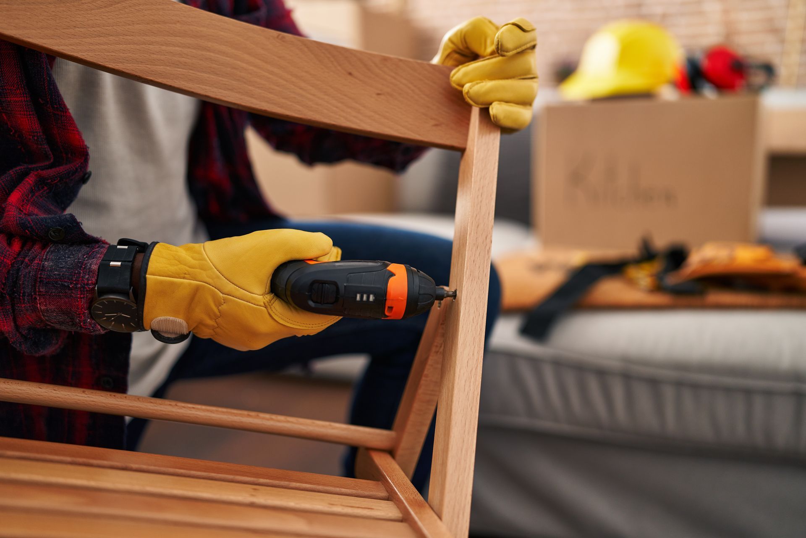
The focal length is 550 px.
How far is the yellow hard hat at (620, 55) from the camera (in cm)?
130.3
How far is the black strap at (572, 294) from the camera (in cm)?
86.6
